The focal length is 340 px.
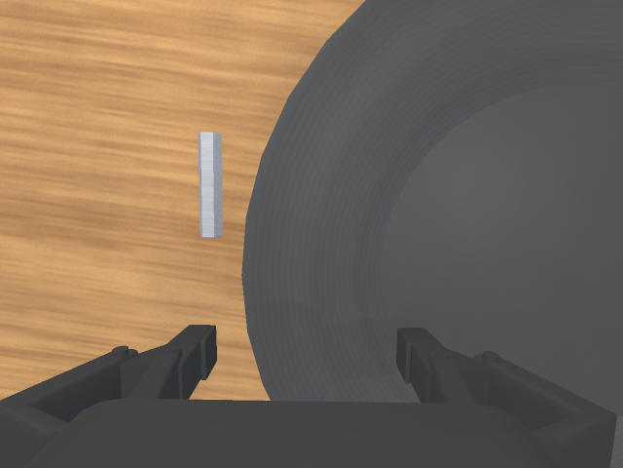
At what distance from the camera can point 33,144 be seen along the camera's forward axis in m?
0.140

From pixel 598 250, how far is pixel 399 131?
95 millimetres

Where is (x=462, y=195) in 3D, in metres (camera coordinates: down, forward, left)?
(-0.015, 0.137, -0.060)

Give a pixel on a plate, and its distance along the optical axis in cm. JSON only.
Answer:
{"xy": [445, 201], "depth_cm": 13.7}

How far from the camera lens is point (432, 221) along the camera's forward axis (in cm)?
13.9

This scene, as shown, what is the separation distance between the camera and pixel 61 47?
0.135m

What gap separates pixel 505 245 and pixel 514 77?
6.4 cm

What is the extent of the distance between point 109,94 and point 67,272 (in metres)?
0.076

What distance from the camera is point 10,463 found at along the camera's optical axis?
0.269 feet

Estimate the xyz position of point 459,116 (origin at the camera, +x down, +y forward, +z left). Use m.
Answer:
(-0.045, 0.132, -0.057)

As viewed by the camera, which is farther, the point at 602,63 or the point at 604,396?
the point at 604,396

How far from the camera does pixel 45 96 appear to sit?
13.7 cm

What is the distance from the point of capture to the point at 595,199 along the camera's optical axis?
137 millimetres

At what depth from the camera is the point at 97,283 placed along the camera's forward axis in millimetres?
148

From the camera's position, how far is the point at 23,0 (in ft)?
0.434

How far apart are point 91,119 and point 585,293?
0.213 metres
